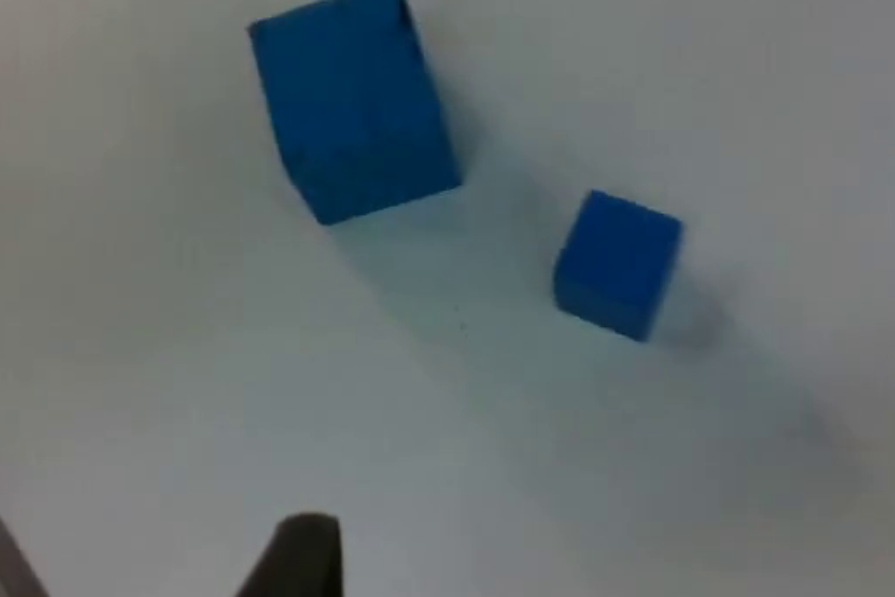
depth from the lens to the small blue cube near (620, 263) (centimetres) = 31
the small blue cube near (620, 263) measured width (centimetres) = 3
